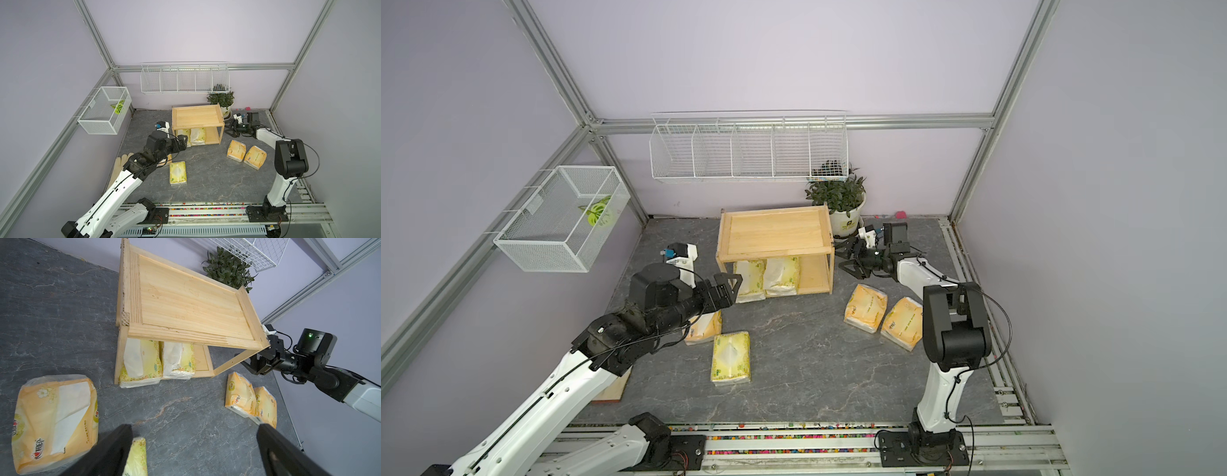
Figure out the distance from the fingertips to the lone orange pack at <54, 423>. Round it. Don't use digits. Eleven inches.
